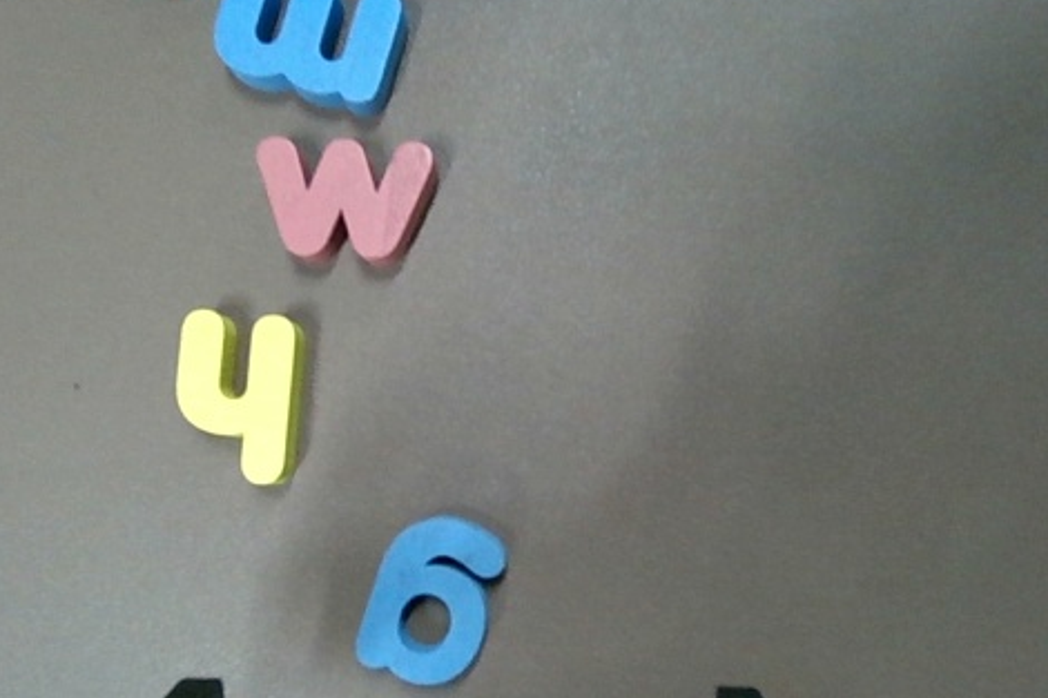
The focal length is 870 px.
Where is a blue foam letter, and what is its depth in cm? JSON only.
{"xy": [444, 556], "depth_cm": 17.2}
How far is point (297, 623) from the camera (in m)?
0.18
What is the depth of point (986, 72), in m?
0.17
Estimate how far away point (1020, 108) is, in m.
0.17
